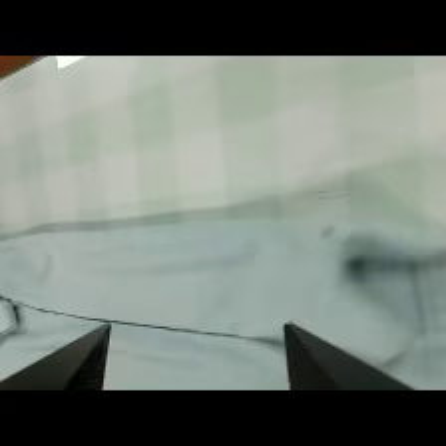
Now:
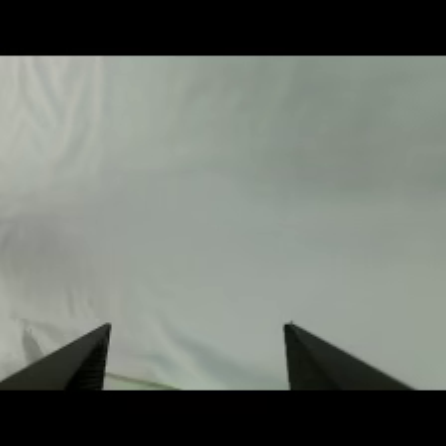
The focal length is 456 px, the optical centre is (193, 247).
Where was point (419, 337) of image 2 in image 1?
out of view
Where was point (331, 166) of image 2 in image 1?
out of view
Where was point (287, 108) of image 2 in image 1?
out of view
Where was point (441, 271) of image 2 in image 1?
out of view
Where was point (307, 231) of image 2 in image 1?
out of view
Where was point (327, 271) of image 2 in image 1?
out of view
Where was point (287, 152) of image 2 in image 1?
out of view
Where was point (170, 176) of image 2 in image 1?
out of view
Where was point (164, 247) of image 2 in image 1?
out of view
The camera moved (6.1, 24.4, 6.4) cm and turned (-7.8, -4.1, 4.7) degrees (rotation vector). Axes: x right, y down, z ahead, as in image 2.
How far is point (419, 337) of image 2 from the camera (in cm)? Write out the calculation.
Match in image 1: out of view, so can't triangulate
Estimated depth ≈ 23.3 cm
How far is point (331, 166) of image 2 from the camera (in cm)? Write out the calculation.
Match in image 1: out of view, so can't triangulate
Estimated depth ≈ 24.0 cm
